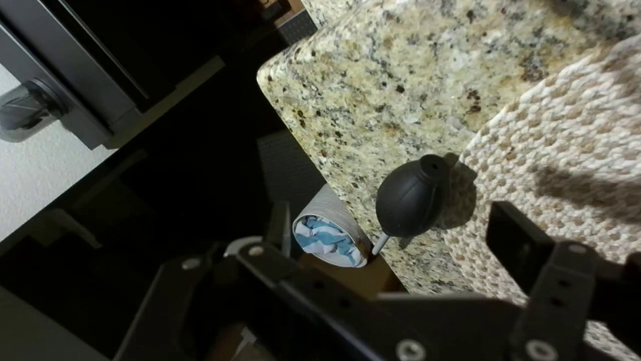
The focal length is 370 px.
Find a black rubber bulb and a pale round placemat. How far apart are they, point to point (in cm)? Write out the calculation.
Black rubber bulb: at (410, 200), depth ~ 26.5 cm
Pale round placemat: at (566, 146), depth ~ 22.7 cm
Offset across the image ~ 9.4 cm
Depth offset = 26.5 - 22.7 = 3.8 cm
Straight-line distance = sqrt(offset across the image**2 + depth offset**2) = sqrt(9.4**2 + 3.8**2) = 10.1 cm
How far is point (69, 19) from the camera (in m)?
0.896
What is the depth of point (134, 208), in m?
3.117
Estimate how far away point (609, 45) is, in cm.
18.5
